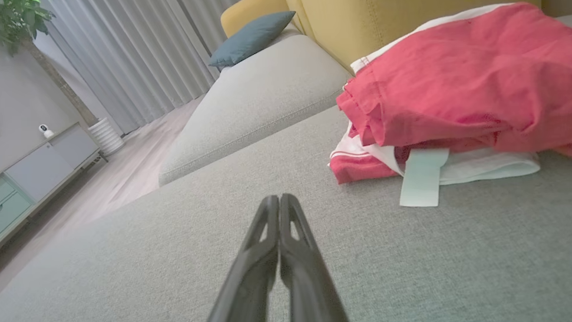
Operator: How far apart are pixel (197,84) and pixel (39,39) in real space, point to point? Round it. Tell me briefly.
Robot: About 6 ft.
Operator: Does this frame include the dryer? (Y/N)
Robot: N
Operator: Tell me the distance between the camera and pixel (85,59). Round it. Tell me briefly.
Robot: About 12 ft.
Operator: Which is closer to the camera if you compare the plant located at (5,4) and pixel (554,212)? Tell me briefly.
Robot: Looks like pixel (554,212).
